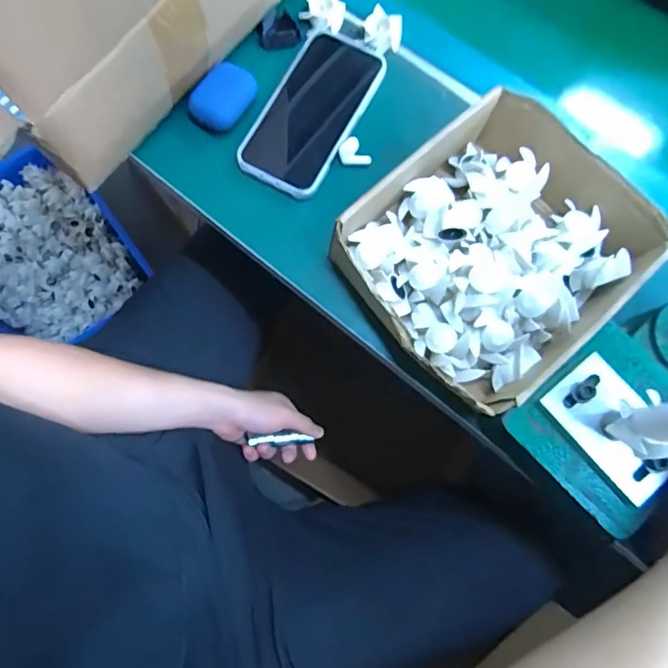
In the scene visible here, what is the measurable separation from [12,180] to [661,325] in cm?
125.0

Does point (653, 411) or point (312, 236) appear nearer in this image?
point (653, 411)

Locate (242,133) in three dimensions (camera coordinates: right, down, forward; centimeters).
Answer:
(-8.8, -18.9, 46.2)

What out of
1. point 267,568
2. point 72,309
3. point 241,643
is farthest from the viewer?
point 72,309

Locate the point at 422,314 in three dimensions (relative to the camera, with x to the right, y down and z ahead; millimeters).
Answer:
(74, -16, 426)

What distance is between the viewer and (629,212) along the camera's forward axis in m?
0.432

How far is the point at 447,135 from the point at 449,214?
0.064 metres

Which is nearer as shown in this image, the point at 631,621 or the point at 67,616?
the point at 67,616

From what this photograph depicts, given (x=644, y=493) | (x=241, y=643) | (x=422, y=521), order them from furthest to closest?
1. (x=422, y=521)
2. (x=241, y=643)
3. (x=644, y=493)

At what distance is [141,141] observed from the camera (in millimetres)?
447

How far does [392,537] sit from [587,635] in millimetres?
232

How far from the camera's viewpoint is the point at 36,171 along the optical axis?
1083 millimetres

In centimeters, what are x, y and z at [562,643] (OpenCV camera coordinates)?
(15.2, 20.8, 33.5)

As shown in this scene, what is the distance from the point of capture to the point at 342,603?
0.478 metres

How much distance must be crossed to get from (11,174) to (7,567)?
3.633ft

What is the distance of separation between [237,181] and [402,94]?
195mm

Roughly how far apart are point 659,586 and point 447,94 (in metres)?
0.449

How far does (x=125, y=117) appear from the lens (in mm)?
402

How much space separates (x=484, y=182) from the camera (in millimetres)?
438

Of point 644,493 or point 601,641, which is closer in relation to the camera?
point 601,641

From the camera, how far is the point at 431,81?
20.05 inches

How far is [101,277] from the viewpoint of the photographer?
3.388 feet

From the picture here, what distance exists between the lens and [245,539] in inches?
19.95
